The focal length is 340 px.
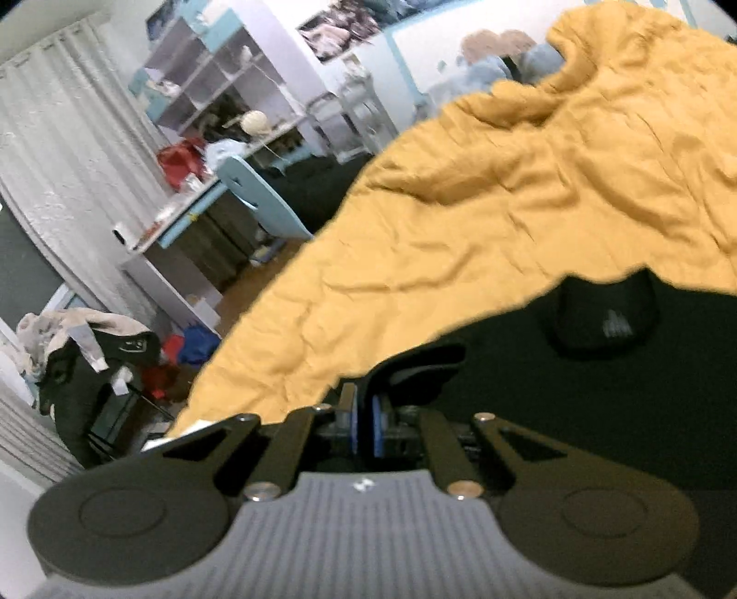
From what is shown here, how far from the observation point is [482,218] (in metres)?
0.558

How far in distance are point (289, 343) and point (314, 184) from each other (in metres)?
0.753

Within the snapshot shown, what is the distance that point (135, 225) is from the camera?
2.024 meters

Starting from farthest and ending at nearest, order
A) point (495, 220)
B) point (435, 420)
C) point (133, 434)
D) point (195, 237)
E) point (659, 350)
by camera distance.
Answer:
point (195, 237) > point (133, 434) > point (495, 220) > point (659, 350) > point (435, 420)

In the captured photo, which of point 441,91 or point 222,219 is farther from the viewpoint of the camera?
point 222,219

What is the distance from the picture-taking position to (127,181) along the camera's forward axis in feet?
6.393

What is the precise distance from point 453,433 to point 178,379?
2307 mm

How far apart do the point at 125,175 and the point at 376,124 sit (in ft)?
5.996

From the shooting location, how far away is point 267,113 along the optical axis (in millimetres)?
1802

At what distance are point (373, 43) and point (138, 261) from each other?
1.846m

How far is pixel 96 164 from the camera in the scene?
1733 millimetres

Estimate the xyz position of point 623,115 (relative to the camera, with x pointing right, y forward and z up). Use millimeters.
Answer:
(460, 410, 350)

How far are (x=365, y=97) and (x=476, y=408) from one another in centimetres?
166.5

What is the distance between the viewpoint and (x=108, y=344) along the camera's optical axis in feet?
5.058

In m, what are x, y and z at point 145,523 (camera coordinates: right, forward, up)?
(-0.037, 0.041, -0.035)

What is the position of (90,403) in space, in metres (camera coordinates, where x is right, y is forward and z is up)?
(-1.452, 1.347, -0.483)

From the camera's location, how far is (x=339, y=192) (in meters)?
1.074

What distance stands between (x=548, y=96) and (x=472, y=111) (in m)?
0.227

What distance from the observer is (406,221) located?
2.196 ft

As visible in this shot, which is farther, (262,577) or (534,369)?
(534,369)

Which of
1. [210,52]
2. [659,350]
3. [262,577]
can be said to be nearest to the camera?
[262,577]

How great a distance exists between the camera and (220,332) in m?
2.172

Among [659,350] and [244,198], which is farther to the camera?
[244,198]
